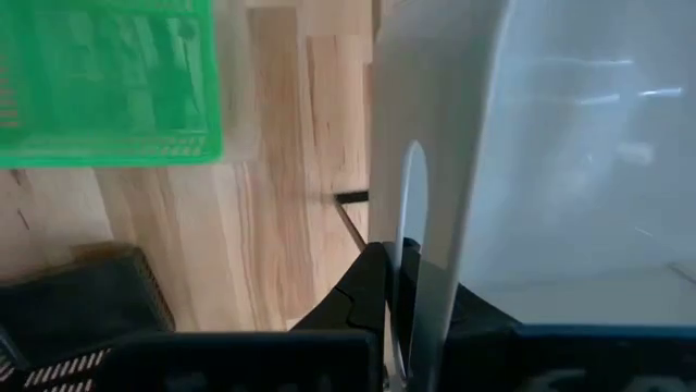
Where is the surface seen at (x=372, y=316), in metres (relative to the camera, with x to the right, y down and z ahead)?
(0.003, 0.021, 0.062)

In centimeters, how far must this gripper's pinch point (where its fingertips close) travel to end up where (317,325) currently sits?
5.3

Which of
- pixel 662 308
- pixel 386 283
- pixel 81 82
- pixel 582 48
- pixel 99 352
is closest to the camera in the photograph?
pixel 386 283

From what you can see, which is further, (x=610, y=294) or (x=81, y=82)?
(x=81, y=82)

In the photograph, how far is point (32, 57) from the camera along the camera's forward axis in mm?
244

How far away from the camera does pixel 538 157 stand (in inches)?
7.14

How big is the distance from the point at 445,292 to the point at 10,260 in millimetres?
370

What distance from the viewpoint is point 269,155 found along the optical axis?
310 mm

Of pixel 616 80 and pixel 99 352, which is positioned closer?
pixel 616 80

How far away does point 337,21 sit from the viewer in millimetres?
289

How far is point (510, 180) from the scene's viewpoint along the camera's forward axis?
182 mm

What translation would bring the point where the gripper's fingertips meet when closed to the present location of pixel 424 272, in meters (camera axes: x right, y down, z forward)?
(0.004, -0.003, -0.036)

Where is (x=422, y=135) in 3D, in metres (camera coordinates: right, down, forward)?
(0.016, -0.014, 0.080)

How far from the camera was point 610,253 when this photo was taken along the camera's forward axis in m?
0.20

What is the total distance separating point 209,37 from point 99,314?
25.7 centimetres

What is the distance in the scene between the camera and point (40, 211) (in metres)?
0.28

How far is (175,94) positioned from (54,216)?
140mm

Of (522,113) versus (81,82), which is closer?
(522,113)

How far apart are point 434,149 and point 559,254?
16.4 centimetres

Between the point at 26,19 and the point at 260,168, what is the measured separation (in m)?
0.18

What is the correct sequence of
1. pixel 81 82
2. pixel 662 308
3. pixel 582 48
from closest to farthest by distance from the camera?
pixel 582 48, pixel 662 308, pixel 81 82

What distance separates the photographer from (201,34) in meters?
0.27

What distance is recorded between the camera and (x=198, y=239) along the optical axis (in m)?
0.32

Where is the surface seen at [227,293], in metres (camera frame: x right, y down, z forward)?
(-0.123, 0.094, 0.344)

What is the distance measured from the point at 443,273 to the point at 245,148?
267 millimetres

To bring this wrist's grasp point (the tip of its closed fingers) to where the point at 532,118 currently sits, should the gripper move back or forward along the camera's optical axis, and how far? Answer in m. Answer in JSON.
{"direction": "forward", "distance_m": 0.066}

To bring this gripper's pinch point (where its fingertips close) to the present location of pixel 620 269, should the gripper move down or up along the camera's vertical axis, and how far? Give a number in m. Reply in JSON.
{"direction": "down", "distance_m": 0.024}
